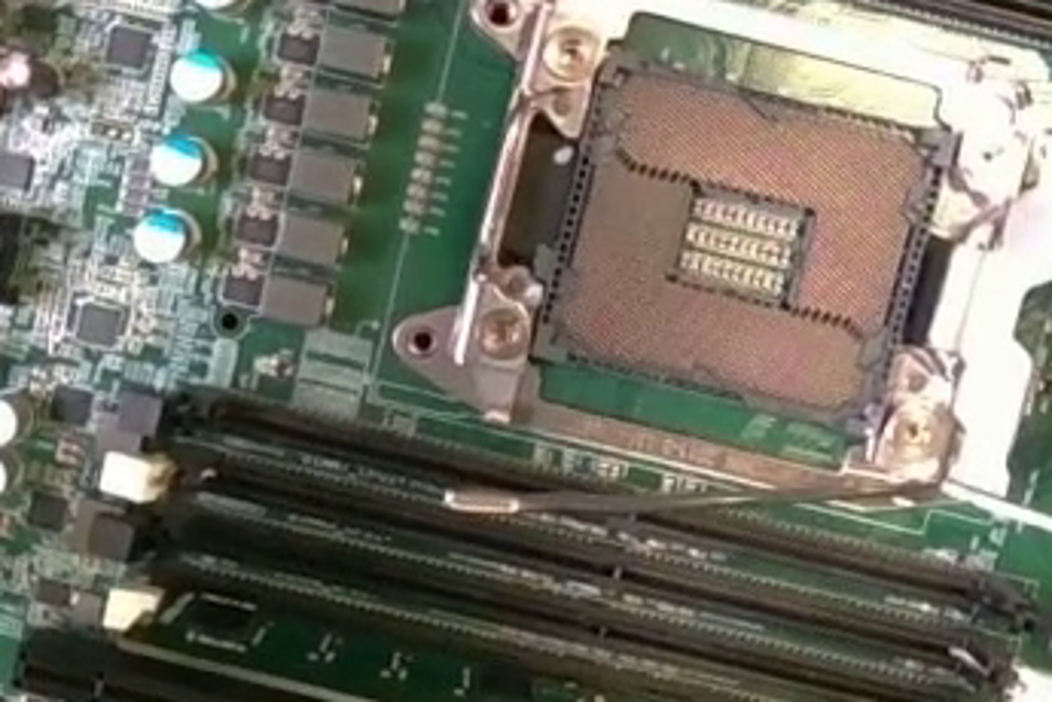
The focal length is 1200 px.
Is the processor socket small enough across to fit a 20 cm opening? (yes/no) yes
